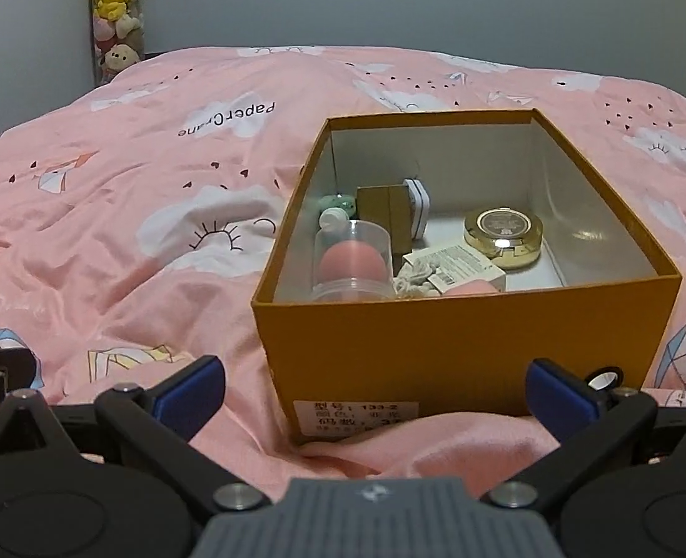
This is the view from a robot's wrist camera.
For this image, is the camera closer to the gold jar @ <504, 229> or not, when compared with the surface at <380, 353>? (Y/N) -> N
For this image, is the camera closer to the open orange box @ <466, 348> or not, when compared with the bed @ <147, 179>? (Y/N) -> Y
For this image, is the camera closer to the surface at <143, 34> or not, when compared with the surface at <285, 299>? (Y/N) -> N
